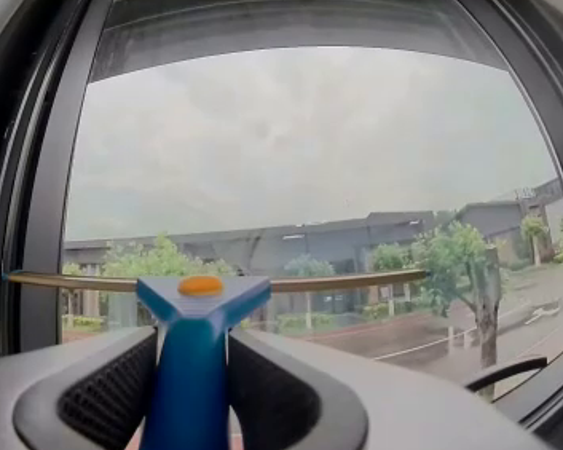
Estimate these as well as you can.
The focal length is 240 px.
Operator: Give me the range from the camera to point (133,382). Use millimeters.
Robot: 68 millimeters
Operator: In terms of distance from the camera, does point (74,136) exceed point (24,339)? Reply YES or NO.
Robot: YES
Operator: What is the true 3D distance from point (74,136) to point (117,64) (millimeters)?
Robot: 171 millimeters
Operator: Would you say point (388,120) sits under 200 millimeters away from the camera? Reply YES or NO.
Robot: NO
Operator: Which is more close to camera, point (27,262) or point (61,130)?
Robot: point (27,262)
